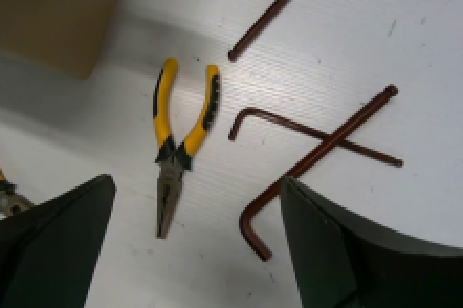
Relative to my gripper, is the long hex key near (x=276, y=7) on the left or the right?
Right.
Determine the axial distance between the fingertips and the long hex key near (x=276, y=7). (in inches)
7.5 inches.
